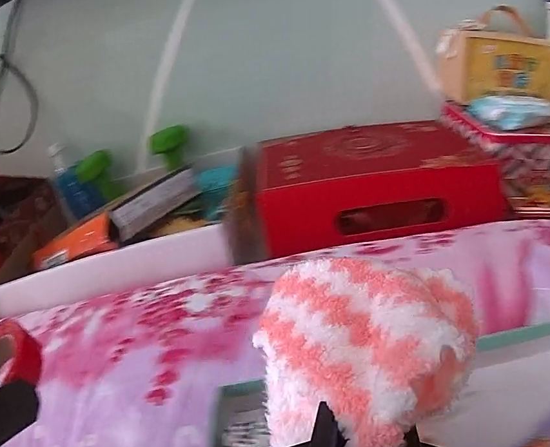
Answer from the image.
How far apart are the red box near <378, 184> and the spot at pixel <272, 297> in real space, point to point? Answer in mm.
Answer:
around 361 millimetres
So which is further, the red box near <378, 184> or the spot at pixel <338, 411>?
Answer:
the red box near <378, 184>
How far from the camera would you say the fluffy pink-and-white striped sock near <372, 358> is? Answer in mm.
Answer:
around 102 millimetres
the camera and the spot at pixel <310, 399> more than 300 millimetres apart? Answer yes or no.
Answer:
no
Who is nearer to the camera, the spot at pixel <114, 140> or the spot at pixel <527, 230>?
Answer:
the spot at pixel <527, 230>
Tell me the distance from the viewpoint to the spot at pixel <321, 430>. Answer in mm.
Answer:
around 90 millimetres
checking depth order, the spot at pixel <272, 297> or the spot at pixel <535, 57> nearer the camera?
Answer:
the spot at pixel <272, 297>
